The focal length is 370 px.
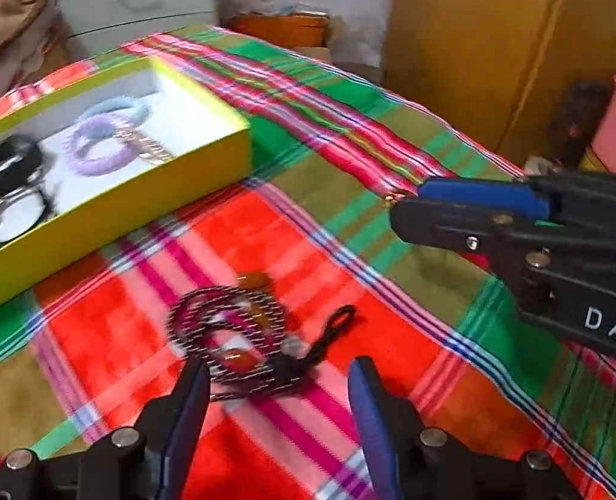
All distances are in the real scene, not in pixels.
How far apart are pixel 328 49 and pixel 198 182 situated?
1.16 metres

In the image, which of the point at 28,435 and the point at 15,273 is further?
the point at 15,273

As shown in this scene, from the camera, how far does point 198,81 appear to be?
287mm

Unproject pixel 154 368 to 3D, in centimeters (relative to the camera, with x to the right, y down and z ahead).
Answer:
(-6.1, 4.7, 13.3)

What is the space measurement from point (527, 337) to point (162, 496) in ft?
0.56

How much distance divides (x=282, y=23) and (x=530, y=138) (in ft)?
2.54

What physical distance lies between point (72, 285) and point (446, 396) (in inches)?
6.96

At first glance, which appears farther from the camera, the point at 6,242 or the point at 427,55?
the point at 427,55

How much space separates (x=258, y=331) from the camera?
14.9 centimetres

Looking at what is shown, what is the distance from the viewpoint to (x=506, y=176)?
0.24 meters

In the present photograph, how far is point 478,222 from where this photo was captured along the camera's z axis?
11.7 centimetres

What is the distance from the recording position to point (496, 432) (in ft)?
0.42

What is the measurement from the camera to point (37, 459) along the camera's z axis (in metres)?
0.06

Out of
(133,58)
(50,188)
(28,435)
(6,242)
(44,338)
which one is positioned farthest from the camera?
(133,58)

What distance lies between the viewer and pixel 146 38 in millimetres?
358

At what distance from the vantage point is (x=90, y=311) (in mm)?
144

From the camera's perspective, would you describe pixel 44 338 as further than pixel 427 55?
No

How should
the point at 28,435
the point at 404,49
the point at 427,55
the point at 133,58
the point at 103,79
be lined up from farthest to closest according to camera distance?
the point at 404,49
the point at 427,55
the point at 133,58
the point at 103,79
the point at 28,435

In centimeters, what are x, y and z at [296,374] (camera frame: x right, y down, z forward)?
(-0.4, 4.7, 13.5)

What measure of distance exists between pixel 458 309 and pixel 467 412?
51mm

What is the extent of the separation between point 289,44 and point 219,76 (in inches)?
35.49

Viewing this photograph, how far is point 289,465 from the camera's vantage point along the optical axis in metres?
0.12

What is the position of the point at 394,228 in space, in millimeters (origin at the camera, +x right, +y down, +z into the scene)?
(35, -9, 147)
